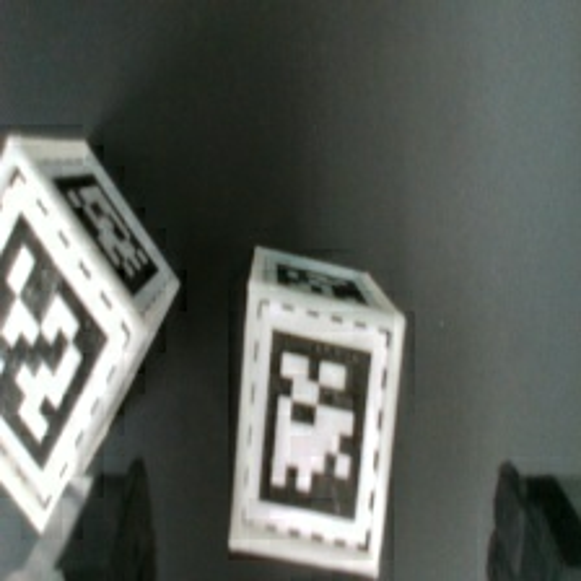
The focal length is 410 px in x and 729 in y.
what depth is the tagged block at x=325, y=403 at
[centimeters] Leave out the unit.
7.9

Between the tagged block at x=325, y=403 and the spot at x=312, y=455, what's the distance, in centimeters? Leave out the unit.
0.6

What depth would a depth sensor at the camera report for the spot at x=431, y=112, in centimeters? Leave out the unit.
10.6

